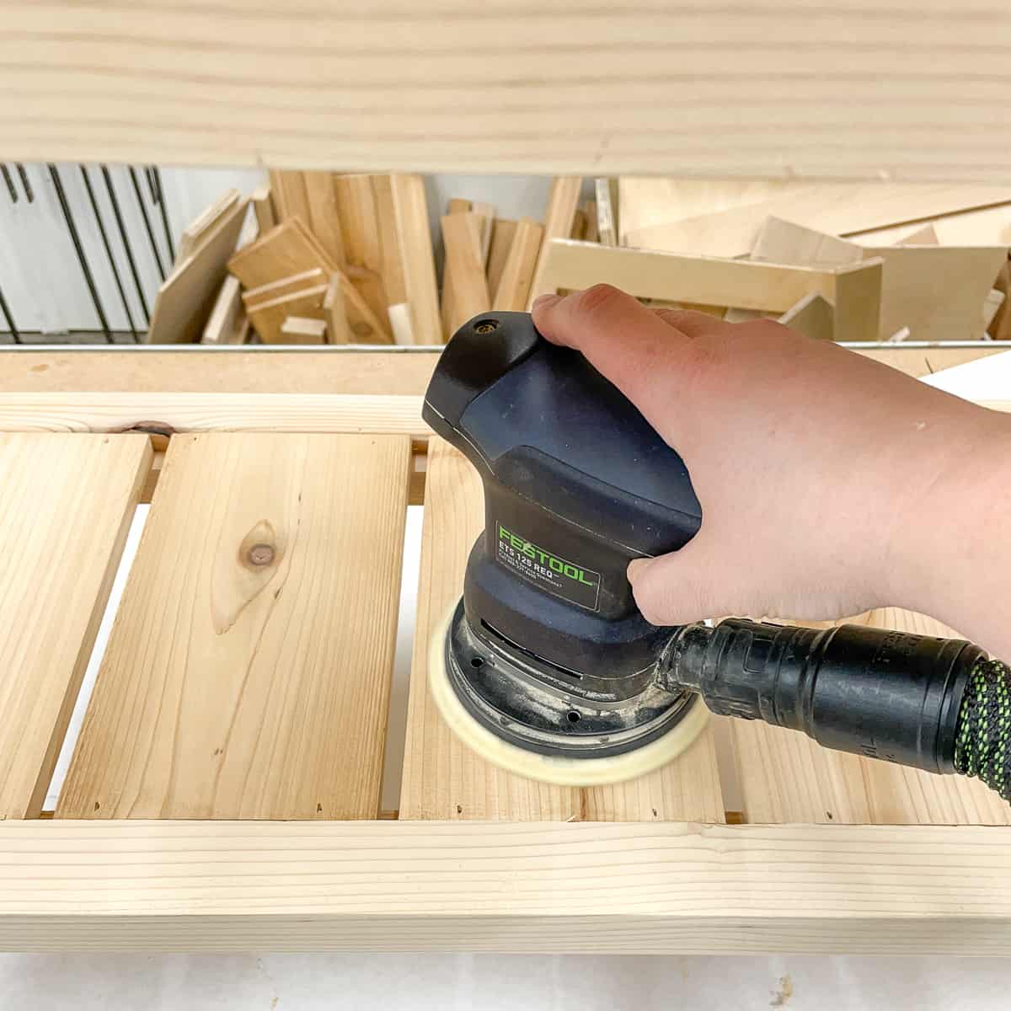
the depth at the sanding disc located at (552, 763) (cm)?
64.6
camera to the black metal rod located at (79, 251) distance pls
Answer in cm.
133.5
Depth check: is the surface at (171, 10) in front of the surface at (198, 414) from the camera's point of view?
yes
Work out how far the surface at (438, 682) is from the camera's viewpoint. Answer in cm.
67.7
